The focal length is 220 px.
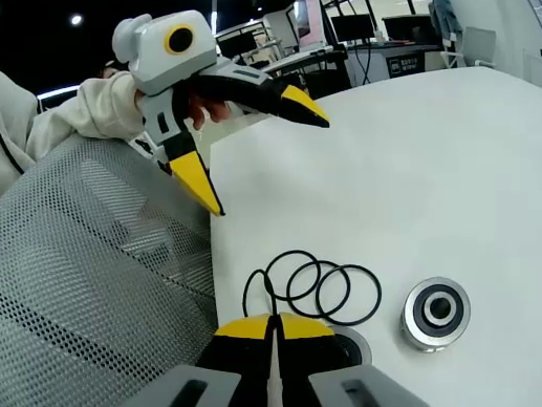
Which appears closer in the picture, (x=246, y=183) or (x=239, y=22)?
(x=246, y=183)

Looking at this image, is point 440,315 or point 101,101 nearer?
point 440,315

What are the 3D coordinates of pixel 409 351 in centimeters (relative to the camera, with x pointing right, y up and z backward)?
(7.8, -8.2, -8.5)

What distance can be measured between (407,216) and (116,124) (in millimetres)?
306

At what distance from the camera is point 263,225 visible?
21.3 cm

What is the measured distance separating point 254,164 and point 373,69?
2030 millimetres

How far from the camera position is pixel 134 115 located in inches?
7.72

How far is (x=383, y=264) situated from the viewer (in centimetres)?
13.7

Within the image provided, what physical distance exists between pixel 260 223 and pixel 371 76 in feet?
7.13

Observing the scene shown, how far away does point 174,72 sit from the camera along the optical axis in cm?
15.6

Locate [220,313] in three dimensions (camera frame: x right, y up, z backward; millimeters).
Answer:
(-38, -84, -152)

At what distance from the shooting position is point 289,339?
76 mm

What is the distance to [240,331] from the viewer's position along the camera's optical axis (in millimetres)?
81

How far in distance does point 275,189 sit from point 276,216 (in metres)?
0.05

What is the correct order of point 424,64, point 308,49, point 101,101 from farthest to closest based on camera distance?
point 424,64 → point 308,49 → point 101,101

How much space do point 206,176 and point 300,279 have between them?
0.10 metres

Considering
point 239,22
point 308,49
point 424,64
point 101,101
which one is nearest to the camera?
point 101,101

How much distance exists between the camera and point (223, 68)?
181 millimetres

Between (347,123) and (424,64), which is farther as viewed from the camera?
(424,64)

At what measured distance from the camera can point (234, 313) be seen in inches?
5.86

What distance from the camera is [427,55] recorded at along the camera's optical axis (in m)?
1.34

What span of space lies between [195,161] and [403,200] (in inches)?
6.75

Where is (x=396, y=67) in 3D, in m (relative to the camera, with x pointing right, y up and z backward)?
(1.139, 1.238, -1.503)
